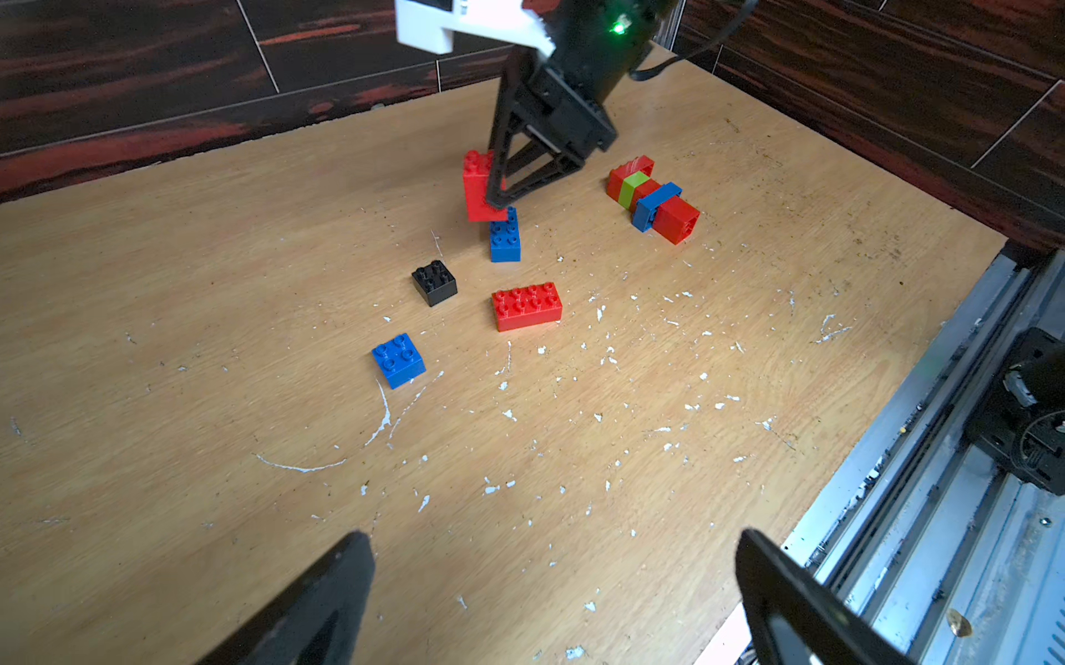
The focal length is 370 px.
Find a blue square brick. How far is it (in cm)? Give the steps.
Position in the image: (397, 356)
Edges: (389, 341), (410, 379)
Size in the image = √((410 − 389)² + (379 − 341)²) = 43 px
True size ≈ 3.5 cm
Depth = focal length × true size / size in the image = 370 × 3.5 / 43 = 30.1 cm
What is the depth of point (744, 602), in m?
0.087
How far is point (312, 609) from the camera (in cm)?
7.2
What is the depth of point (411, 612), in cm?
23.7
